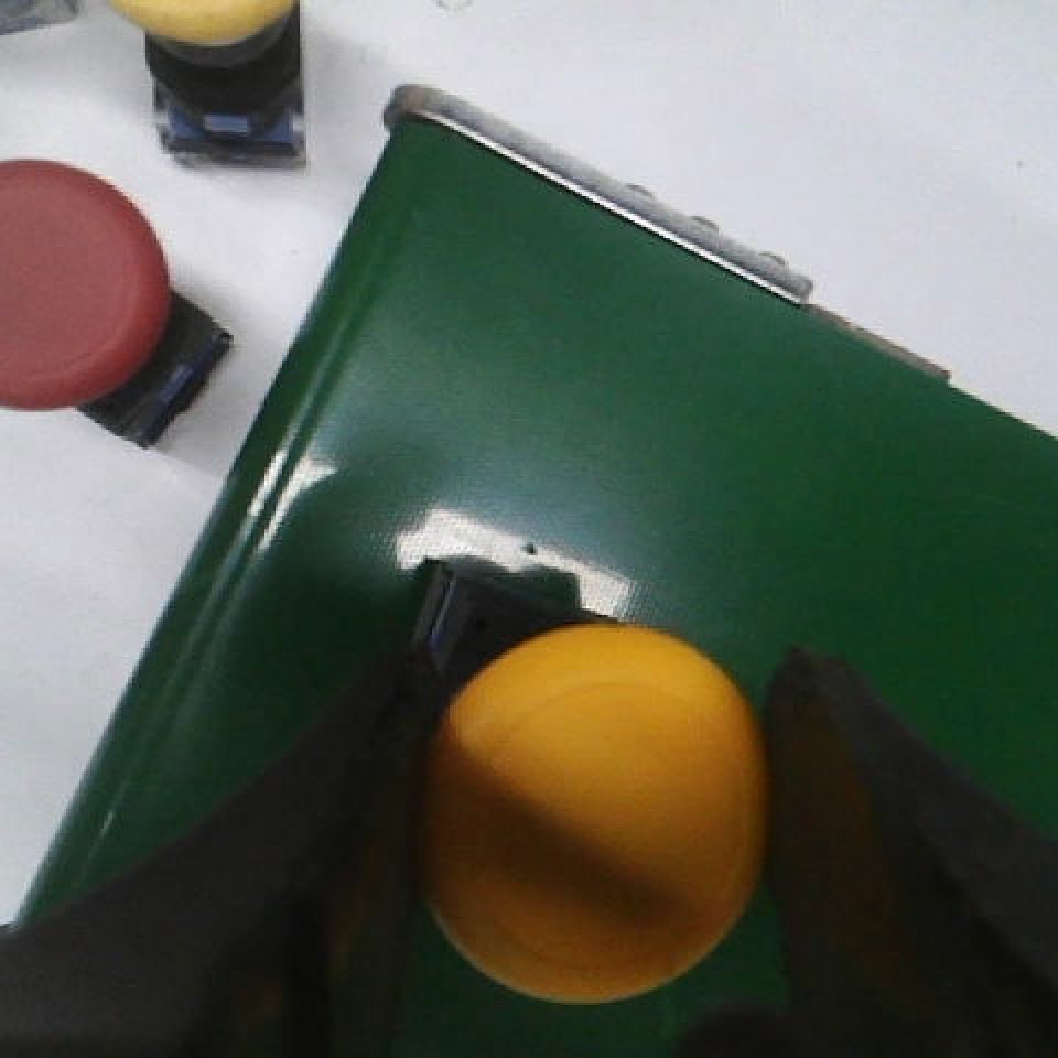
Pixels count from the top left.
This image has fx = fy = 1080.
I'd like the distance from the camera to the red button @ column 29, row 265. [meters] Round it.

0.16 meters from the camera.

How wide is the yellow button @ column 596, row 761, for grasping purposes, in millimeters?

Around 37 millimeters, I'd say.

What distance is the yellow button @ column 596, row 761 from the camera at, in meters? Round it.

Roughly 0.11 meters.

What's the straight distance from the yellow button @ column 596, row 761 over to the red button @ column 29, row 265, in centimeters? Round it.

My estimate is 12 centimeters.

